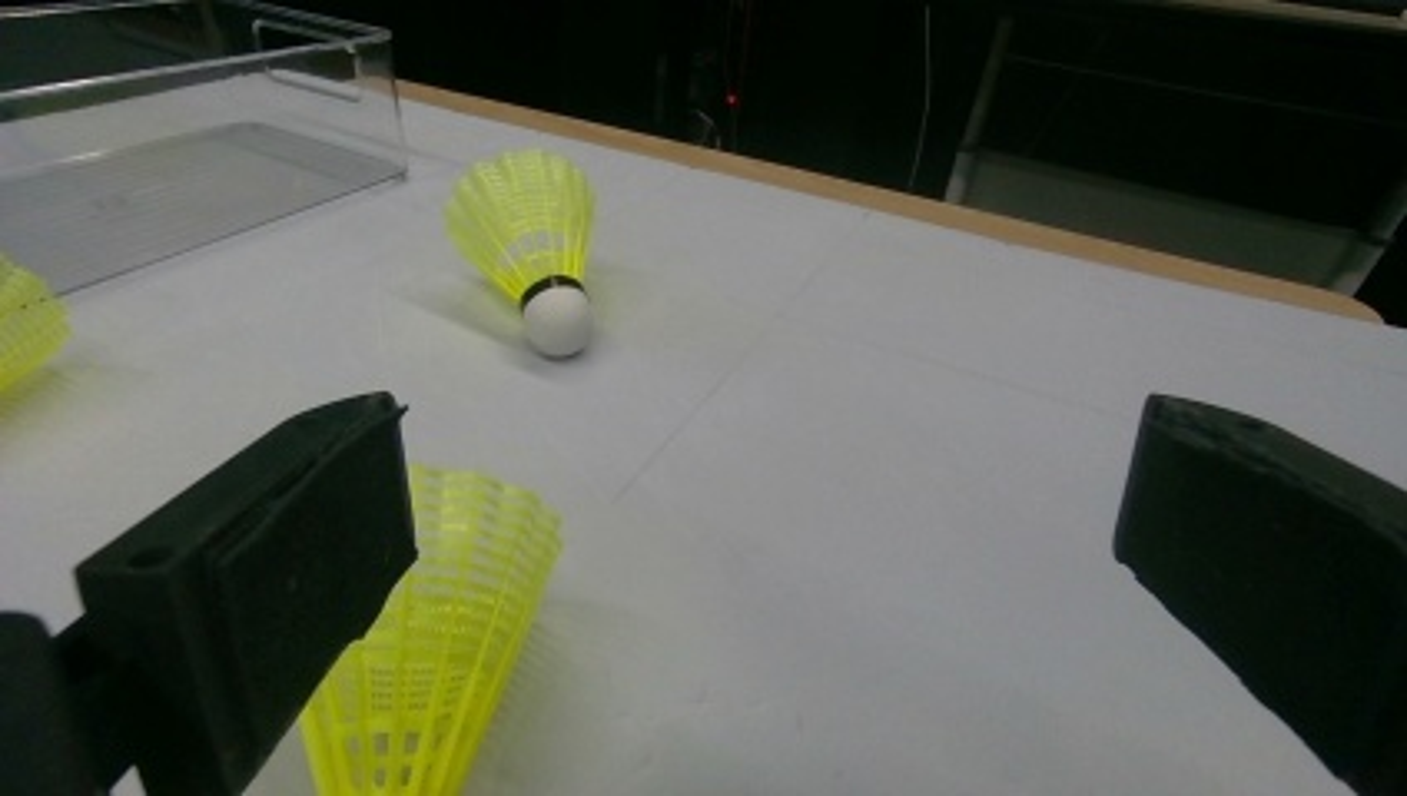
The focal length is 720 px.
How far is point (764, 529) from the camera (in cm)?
21.3
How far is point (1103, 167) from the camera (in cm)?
138.3
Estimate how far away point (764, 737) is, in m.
0.162
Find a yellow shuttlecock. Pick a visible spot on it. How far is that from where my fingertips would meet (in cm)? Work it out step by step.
Where the fingertips would meet: pixel (759, 439), depth ~ 11.2 cm
Yellow shuttlecock: pixel (519, 207), depth ~ 28.0 cm
Forward = object depth - fingertip depth = 28.0 - 11.2 = 16.8 cm
Right of the fingertips ~ -8.0 cm
Down from the fingertips ~ -8.1 cm
Distance = sqrt(forward**2 + right**2 + down**2) = sqrt(16.8**2 + (-8.0)**2 + (-8.1)**2) = 20.3 cm
